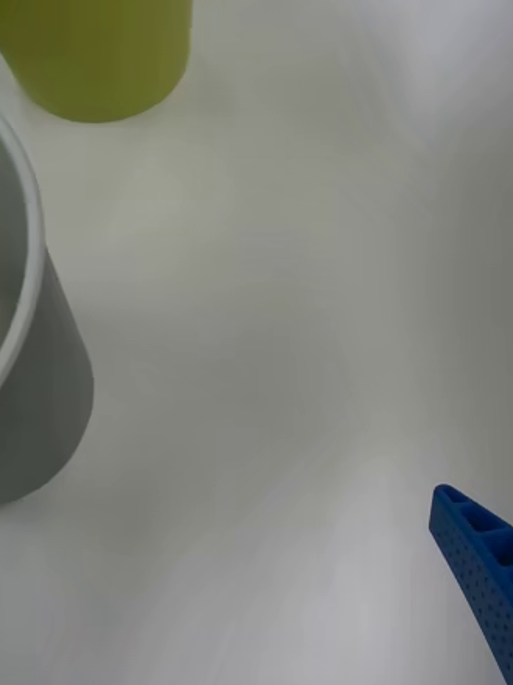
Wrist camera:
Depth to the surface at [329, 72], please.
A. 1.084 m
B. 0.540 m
B
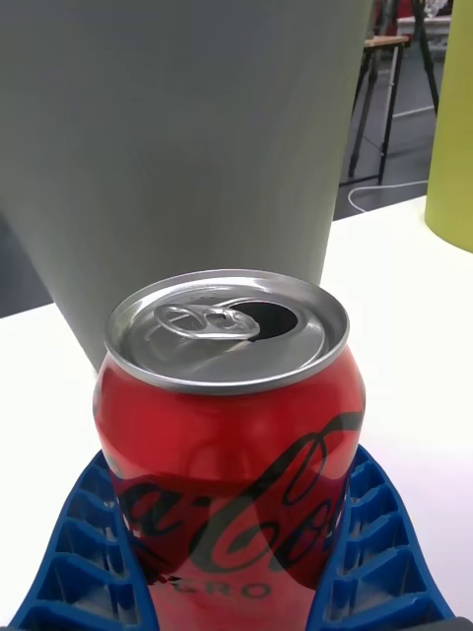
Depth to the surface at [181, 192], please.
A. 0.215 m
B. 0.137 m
B
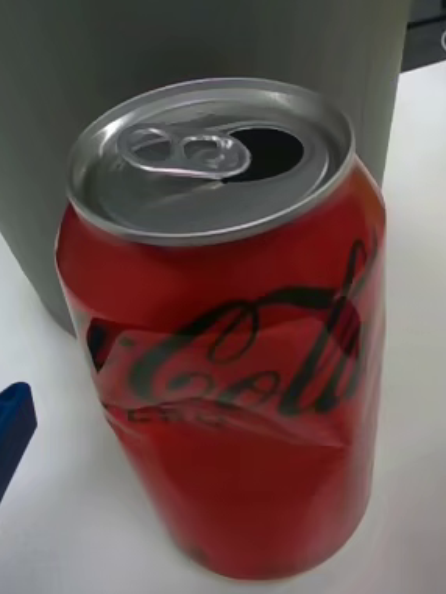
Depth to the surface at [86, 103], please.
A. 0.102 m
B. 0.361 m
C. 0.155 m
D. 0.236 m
C
